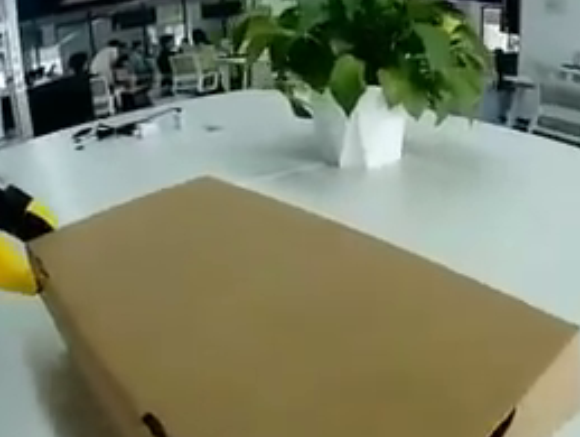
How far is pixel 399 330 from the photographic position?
0.527ft

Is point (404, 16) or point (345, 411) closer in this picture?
point (345, 411)

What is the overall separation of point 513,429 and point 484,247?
0.349 metres

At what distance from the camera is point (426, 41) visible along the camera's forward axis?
565 mm

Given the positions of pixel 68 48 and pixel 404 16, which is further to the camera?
pixel 68 48

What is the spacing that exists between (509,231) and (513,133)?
0.638 m

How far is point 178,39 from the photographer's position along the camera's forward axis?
6.328m

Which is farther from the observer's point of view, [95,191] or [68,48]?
[68,48]

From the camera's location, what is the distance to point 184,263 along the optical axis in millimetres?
223

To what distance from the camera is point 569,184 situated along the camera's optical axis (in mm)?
656

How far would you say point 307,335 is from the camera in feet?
0.534

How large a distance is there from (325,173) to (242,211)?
1.433 feet

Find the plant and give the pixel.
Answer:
(366,97)

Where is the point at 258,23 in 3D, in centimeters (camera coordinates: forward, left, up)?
(66.2, 4.7, 29.3)

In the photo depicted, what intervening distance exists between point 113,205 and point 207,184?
37.4 cm

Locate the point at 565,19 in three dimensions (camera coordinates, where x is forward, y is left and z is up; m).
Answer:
(4.348, -2.986, 2.435)

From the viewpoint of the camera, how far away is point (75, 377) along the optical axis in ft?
0.961

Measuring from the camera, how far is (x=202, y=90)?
544.7 centimetres
